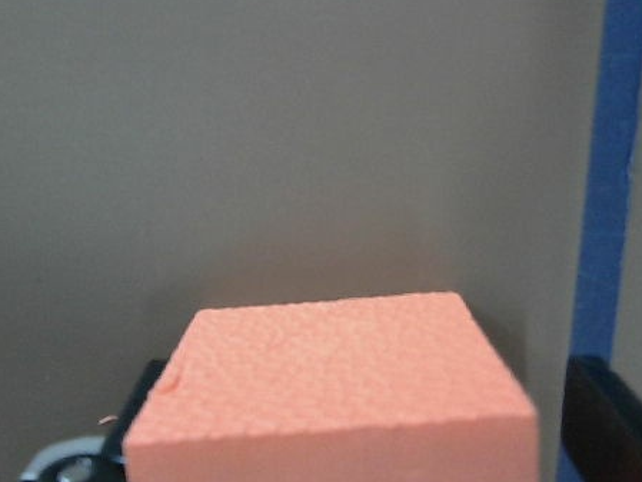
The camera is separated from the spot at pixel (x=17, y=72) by 5.6 inches.
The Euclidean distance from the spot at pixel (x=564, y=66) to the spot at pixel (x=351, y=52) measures 1.8 inches.
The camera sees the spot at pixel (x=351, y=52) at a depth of 5.5 inches.
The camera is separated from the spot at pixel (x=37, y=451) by 6.3 inches.
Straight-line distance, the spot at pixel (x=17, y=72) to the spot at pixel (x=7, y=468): 3.7 inches.
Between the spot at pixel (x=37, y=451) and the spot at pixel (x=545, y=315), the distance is 4.8 inches.
